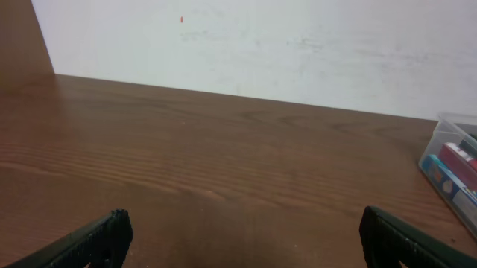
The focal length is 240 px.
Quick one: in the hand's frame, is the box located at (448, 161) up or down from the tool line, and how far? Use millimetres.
128 millimeters down
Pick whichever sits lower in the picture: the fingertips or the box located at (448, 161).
the fingertips
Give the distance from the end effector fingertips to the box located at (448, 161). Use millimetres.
426 millimeters
